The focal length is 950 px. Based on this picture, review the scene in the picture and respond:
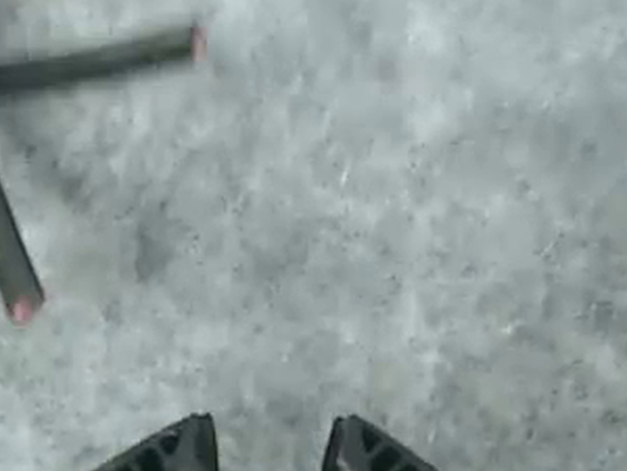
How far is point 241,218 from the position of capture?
15.0 cm

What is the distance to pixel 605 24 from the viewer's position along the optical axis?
0.548 feet

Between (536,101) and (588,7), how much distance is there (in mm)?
20

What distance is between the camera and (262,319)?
0.15 meters

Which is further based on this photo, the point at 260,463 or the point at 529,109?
the point at 529,109

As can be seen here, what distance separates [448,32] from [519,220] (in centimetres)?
3.4

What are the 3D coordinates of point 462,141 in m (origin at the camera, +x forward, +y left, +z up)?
(0.159, -0.025, 0.015)

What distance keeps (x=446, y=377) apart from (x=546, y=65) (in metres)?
0.06

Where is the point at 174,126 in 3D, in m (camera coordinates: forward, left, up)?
(0.153, 0.022, 0.017)

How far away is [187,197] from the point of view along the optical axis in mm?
150

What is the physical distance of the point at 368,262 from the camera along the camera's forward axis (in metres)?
0.15

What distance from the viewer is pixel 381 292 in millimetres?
151

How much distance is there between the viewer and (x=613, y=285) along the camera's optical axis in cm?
15.6

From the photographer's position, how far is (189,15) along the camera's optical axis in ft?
0.52

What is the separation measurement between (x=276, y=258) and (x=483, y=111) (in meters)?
0.04

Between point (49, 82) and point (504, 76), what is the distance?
0.07 meters

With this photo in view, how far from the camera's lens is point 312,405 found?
0.14 metres

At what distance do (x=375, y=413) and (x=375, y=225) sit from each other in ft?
0.10

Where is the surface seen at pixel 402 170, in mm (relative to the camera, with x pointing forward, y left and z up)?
(156, -14, 10)
